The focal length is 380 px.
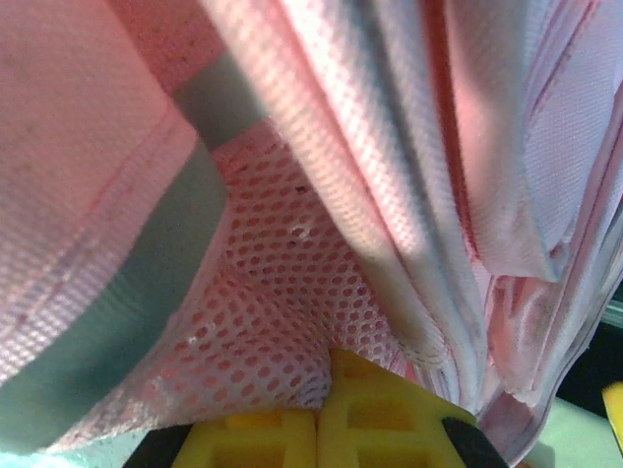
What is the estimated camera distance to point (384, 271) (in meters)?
0.082

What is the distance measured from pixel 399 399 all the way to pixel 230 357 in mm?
31

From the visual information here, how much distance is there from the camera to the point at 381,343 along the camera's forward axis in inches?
3.81

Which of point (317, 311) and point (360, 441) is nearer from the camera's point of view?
point (360, 441)

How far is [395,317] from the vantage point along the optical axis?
92mm

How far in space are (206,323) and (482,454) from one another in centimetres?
4.6

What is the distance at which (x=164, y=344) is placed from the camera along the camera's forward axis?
0.205 ft

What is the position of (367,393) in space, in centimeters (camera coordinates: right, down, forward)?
(1.0, 2.9, 7.0)

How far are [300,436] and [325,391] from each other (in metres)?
0.013

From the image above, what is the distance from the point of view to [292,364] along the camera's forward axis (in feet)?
0.215

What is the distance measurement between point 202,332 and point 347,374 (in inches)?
1.19

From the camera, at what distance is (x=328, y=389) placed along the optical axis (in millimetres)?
70

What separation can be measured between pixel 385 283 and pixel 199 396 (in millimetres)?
45

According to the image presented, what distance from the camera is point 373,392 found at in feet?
0.231

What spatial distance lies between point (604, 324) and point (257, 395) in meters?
0.975

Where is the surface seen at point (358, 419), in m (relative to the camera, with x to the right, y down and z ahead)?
(0.009, 0.034, 0.069)

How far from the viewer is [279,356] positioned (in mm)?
65

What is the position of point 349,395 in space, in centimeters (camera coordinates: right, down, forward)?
(0.7, 2.9, 6.9)

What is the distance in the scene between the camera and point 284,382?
64 millimetres

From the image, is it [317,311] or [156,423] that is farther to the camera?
[317,311]
